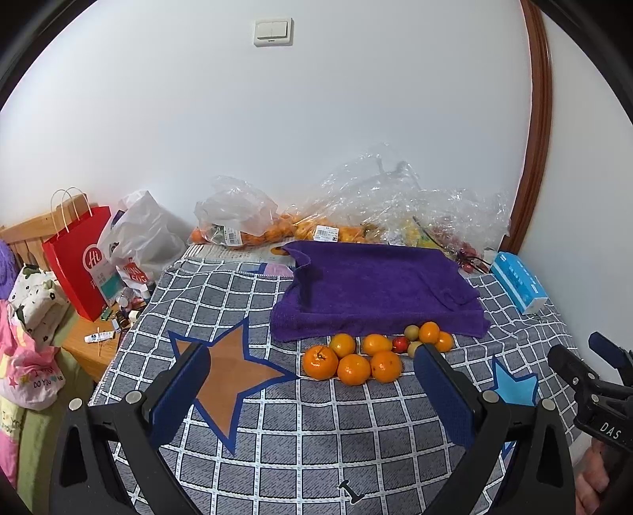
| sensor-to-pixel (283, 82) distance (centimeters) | 42.2 |
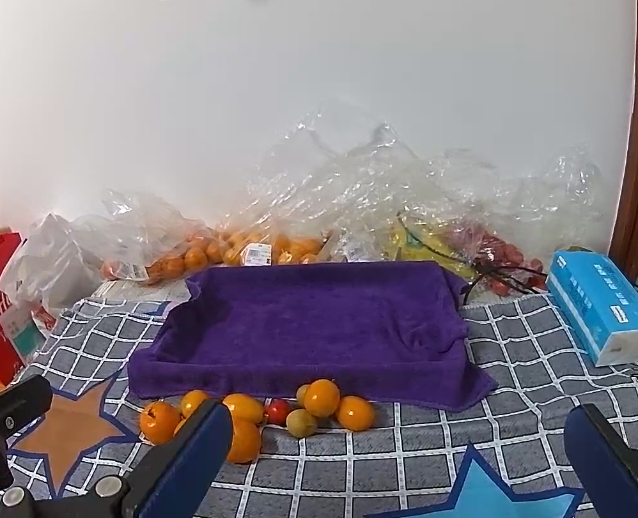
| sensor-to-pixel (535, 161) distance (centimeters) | 57.4 |
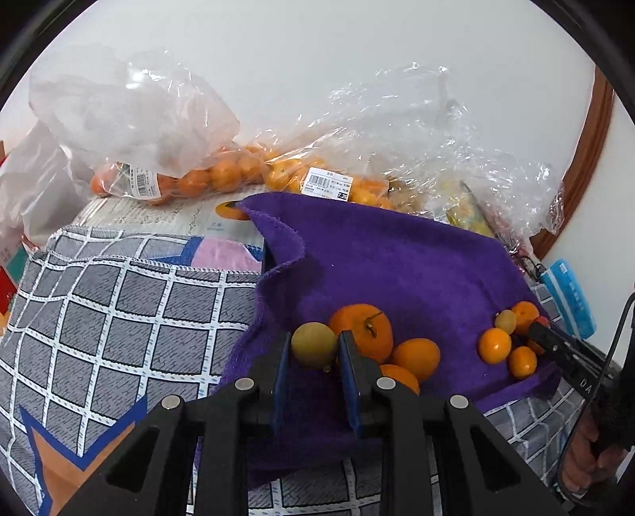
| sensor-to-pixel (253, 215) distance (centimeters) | 17.5 |
